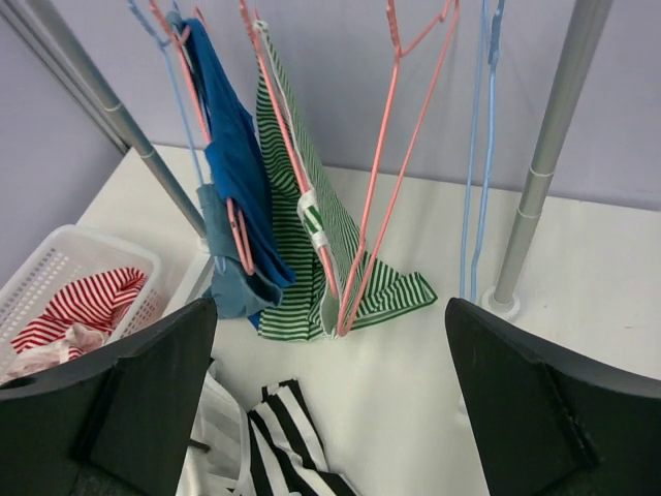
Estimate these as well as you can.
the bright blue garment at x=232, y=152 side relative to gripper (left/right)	left
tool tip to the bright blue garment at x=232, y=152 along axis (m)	0.279
